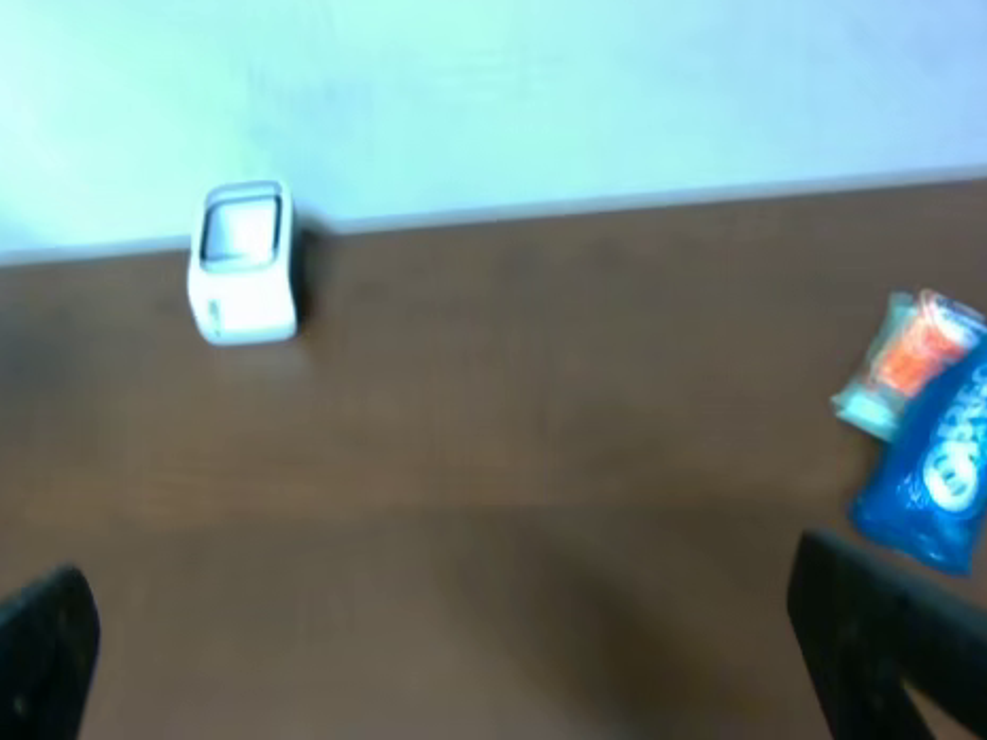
Prompt: does the packet at pixel <922, 507> fall within 0.18 metres of gripper tips
Reply YES or NO.
Response: NO

